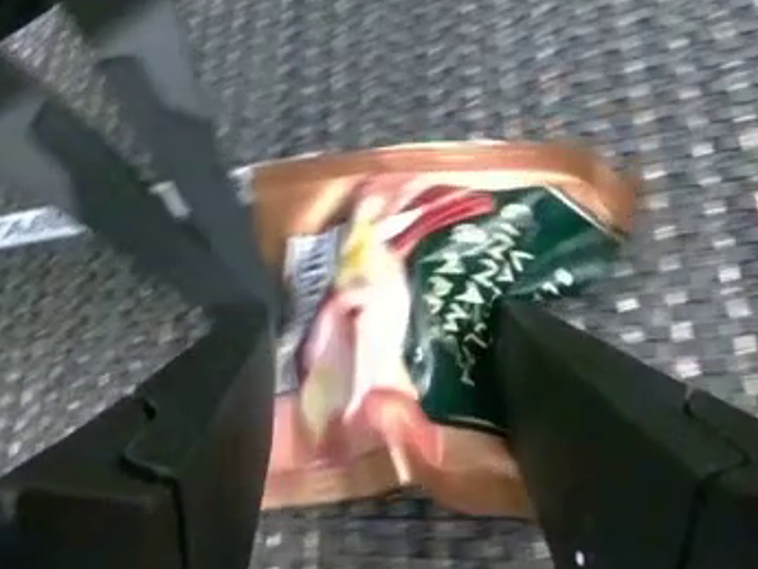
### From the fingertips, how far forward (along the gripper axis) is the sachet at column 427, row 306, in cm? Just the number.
0.5

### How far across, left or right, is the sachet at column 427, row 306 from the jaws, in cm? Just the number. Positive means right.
+0.5

